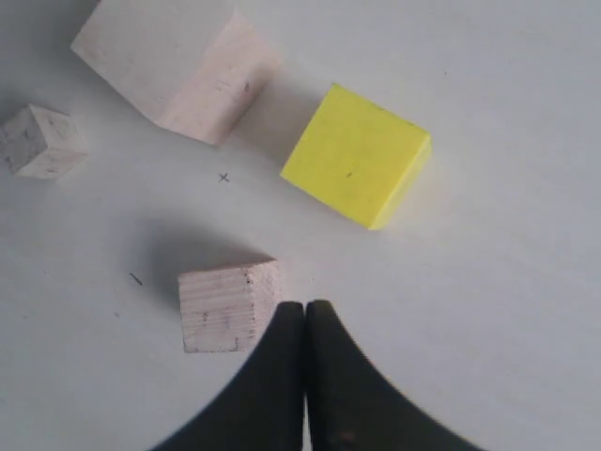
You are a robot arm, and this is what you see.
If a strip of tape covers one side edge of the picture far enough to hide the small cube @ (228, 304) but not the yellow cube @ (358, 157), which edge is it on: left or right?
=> left
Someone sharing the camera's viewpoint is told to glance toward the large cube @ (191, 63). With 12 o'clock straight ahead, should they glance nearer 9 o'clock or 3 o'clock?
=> 9 o'clock
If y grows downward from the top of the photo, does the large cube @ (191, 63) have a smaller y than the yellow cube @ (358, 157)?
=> yes
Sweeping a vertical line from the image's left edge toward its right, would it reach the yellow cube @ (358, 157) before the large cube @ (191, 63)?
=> no
